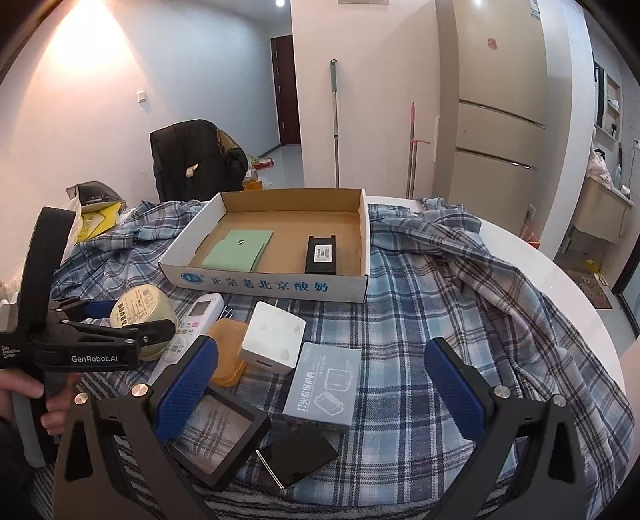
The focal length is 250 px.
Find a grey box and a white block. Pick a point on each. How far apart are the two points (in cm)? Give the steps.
Grey box: pixel (321, 398), depth ≈ 15.1 cm
White block: pixel (272, 342), depth ≈ 18.0 cm
Gap in the image plane ≈ 4.9 cm
Depth gap = 18.0 − 15.1 = 2.9 cm
Distance = √(gap in the image plane² + depth gap²) = √(4.9² + 2.9²) = 5.7 cm
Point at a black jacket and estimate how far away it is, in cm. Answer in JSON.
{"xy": [181, 147], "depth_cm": 121.3}
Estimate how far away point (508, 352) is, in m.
0.167
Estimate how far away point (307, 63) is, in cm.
119.4
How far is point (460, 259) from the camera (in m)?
0.244
